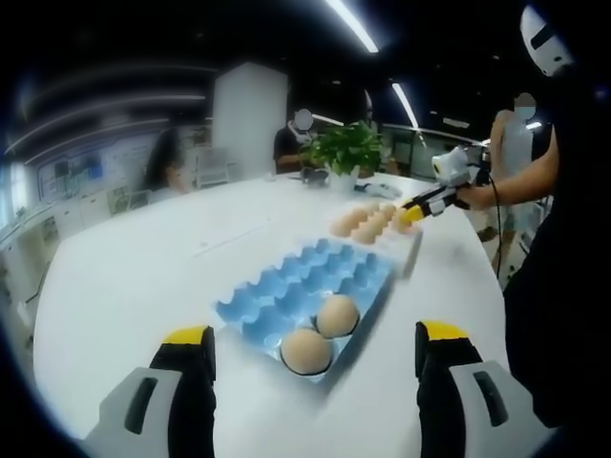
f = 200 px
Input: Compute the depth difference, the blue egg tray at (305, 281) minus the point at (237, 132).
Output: -2.70 m.
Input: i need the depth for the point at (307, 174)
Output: 1.03 m.
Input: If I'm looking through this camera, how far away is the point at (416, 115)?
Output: 4.38 m.
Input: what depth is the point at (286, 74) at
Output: 3.07 m.
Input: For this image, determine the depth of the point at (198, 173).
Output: 2.32 m.
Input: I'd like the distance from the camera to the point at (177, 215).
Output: 0.56 m.
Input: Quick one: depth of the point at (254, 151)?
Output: 3.12 m.
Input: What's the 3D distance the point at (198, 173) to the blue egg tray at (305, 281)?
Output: 2.70 m.
